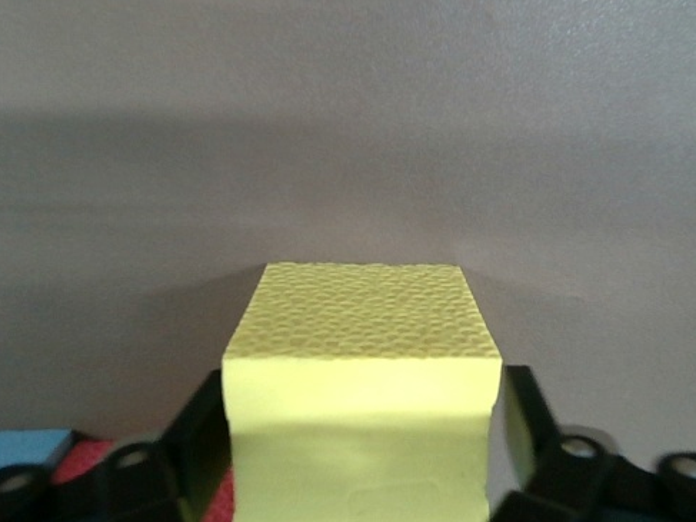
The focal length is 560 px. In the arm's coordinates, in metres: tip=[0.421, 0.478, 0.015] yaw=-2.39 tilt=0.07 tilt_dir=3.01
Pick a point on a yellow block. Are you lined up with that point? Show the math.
Yellow block: at (362, 368)
Spot straight below the gripper: (371, 385)
Offset right in the picture ≈ -0.001 m
Offset up in the picture ≈ 0.030 m
Picture right, in the arm's axes = (cos(yaw), sin(yaw)) = (cos(-2.39), sin(-2.39)) = (-0.731, -0.683)
Picture up, in the arm's axes = (-sin(yaw), cos(yaw)) = (0.683, -0.731)
Move = offset right × picture right + offset up × picture up = -0.001 × (-0.731, -0.683) + 0.030 × (0.683, -0.731) = (0.021, -0.021) m
Goal = tip + move = (0.421, 0.478) + (0.021, -0.021) = (0.442, 0.457) m
Length of the move = √(0.021² + (-0.021)²) = 0.030 m
Lined up (within 0.02 m)? 0.030 ≥ 0.02, so no
